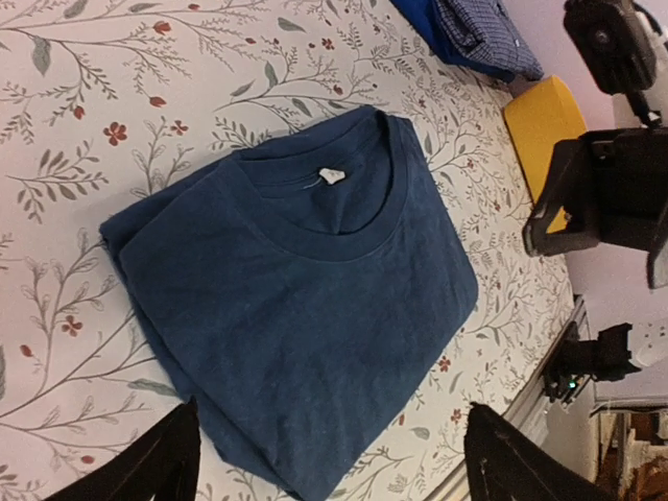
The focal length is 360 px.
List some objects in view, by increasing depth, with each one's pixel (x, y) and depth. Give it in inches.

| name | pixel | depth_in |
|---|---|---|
| folded navy blue cloth | [302, 287] | 9.2 |
| folded navy blue cloth | [483, 31] | 15.6 |
| folded navy blue cloth | [423, 15] | 17.0 |
| yellow box | [548, 114] | 19.0 |

